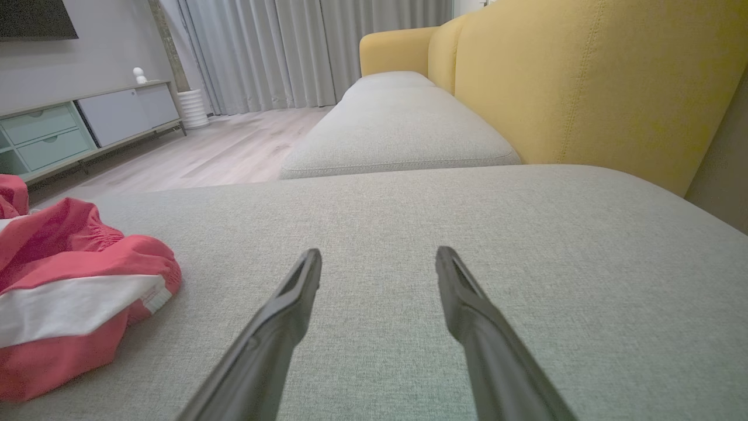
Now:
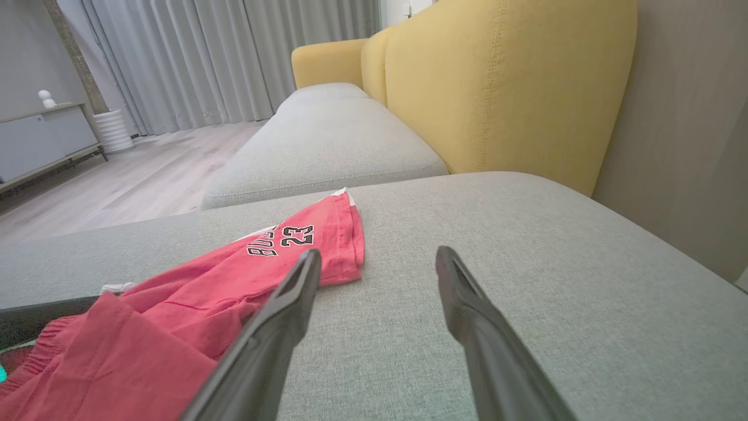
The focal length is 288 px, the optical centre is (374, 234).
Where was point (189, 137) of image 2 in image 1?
[257, 118]
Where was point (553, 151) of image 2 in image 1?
[644, 150]
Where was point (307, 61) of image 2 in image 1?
[374, 49]
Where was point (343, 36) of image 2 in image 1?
[412, 24]
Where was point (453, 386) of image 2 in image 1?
[544, 354]
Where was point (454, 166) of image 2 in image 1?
[527, 157]
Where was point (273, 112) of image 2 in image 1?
[337, 99]
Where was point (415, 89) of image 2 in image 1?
[490, 78]
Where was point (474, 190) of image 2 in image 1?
[558, 180]
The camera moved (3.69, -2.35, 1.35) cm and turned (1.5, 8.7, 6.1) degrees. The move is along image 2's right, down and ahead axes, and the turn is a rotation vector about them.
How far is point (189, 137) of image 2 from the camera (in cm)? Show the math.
Same point in image 1: (257, 118)
Lens distortion: small
With the camera's turn undone = (257, 118) rotated by (-1.5, -8.7, -6.1) degrees = (191, 134)
Parallax in y = 134 - 137 = -3 px, too small to triangulate
Depth ≈ 293.5 cm
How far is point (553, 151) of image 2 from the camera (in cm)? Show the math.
Same point in image 1: (644, 150)
Lens distortion: too large to triangulate
Depth ≈ 56.4 cm
